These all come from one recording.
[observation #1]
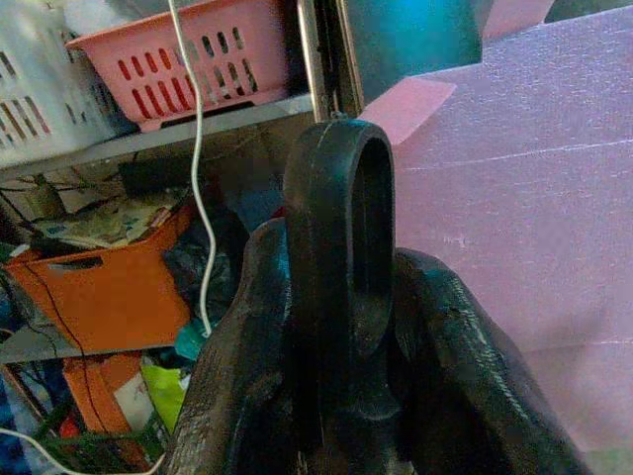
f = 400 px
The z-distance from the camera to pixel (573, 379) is thirty-four centimetres.
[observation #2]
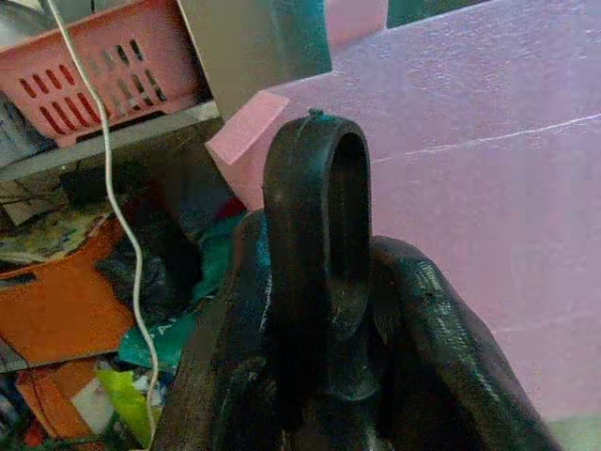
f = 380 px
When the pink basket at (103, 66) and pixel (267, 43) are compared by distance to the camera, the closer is pixel (267, 43).
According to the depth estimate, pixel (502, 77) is twenty-two centimetres from the camera.
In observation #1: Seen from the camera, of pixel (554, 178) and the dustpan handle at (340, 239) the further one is pixel (554, 178).
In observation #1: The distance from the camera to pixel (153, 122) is fifty-four centimetres.
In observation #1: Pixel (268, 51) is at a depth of forty-eight centimetres.
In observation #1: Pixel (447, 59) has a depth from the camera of twenty-five centimetres.
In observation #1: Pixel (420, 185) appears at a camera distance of twenty-nine centimetres.
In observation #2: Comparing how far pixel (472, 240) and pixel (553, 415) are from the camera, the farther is pixel (553, 415).
